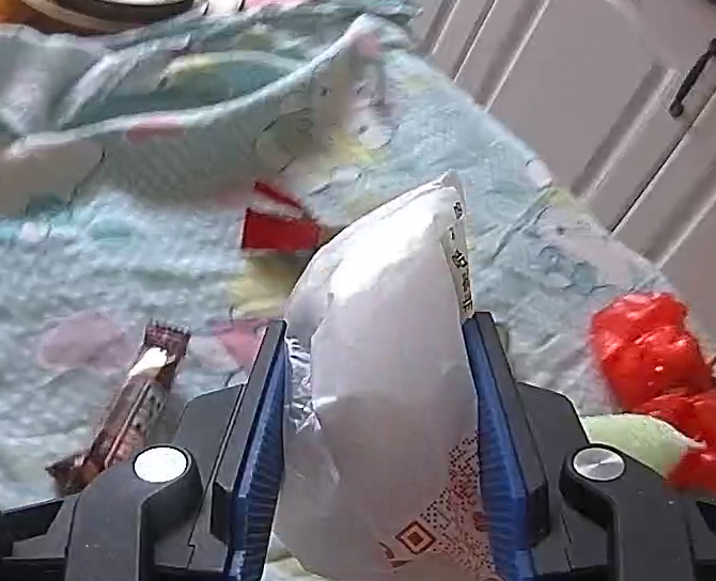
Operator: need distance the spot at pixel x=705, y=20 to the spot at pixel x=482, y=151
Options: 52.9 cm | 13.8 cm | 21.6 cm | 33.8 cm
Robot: 52.9 cm
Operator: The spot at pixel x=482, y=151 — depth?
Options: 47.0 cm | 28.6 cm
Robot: 47.0 cm
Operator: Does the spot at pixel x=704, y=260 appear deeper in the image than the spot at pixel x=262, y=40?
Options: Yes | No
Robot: Yes
